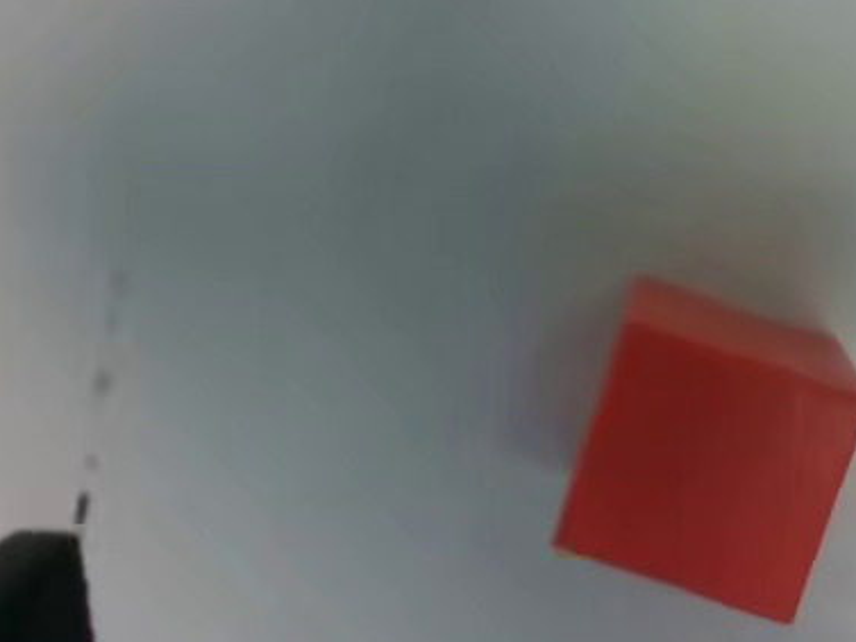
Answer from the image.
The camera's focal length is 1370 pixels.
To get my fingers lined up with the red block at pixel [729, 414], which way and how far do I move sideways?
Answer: 2.0 cm right
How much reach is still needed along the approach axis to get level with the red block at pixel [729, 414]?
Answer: 8.8 cm
